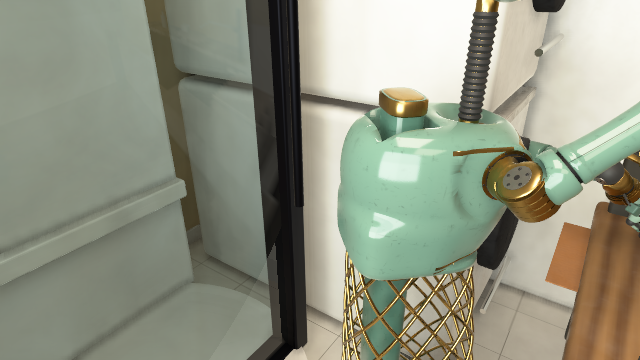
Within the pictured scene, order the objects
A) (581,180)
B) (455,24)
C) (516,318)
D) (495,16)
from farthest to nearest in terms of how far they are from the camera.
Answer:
(516,318) → (455,24) → (495,16) → (581,180)

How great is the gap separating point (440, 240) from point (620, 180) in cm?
42.9

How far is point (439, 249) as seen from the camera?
775 millimetres

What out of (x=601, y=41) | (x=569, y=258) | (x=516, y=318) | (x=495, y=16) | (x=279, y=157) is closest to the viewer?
(x=495, y=16)

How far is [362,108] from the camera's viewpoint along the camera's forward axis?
56.29 inches

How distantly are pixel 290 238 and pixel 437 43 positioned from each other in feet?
2.513

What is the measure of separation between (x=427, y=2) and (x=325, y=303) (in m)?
1.297

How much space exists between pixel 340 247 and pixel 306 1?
3.023 ft

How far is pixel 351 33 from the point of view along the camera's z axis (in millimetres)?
1293

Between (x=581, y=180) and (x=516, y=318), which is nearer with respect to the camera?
(x=581, y=180)

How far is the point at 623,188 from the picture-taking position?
85.8cm

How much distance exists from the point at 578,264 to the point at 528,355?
100.1 cm

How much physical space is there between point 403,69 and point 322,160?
0.475 metres

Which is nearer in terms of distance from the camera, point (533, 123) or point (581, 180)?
point (581, 180)

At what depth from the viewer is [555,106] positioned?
1663 millimetres

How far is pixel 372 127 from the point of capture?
2.481 ft

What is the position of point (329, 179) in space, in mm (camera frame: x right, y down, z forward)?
(36, -2, 1570)

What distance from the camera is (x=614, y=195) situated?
87.6 cm

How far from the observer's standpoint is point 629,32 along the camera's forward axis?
144.6 centimetres

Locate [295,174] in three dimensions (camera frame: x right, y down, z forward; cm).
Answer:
(-7.0, -1.6, 117.5)

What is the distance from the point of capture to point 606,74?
1.528 m

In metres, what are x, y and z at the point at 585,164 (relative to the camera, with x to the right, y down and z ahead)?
(0.397, -0.023, 0.618)

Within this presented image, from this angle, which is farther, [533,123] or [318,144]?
[533,123]
